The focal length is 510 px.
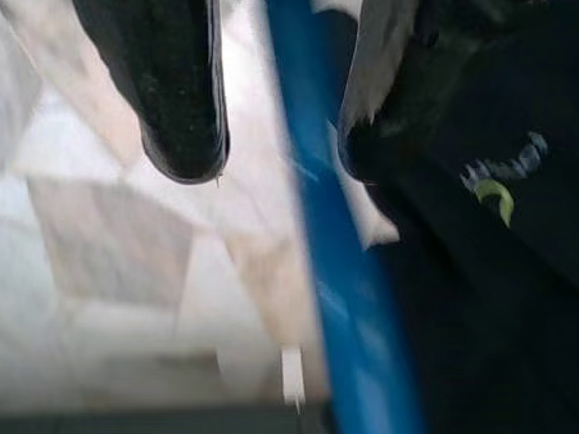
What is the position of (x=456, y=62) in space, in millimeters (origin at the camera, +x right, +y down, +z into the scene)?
(20, -18, 61)

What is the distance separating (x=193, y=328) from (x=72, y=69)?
1.785 feet

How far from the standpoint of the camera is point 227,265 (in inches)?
38.23

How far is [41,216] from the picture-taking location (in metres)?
0.898

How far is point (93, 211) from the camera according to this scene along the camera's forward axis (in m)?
0.899

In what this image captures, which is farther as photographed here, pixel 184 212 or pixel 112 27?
pixel 184 212

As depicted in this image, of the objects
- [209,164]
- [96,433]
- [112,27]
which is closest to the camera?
[112,27]

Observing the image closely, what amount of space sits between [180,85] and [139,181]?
0.850 meters

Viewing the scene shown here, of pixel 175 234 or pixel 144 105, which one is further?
pixel 175 234

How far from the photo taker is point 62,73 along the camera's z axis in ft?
2.561

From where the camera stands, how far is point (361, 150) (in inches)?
3.49

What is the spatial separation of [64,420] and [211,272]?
1.137 ft

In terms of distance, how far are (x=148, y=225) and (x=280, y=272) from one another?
264mm

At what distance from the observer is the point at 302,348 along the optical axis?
1.091m

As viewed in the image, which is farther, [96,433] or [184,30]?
[96,433]

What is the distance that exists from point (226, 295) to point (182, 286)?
87 mm

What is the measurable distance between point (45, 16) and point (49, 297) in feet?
1.730

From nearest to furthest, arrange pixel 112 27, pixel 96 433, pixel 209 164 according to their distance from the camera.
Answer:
pixel 112 27, pixel 209 164, pixel 96 433

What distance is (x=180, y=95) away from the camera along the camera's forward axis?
0.216 ft

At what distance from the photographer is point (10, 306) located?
992mm

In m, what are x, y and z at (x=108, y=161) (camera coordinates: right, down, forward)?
(-0.306, -0.095, 0.855)

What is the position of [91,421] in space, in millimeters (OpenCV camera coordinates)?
(-316, 327, 813)

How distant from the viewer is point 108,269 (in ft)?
3.151
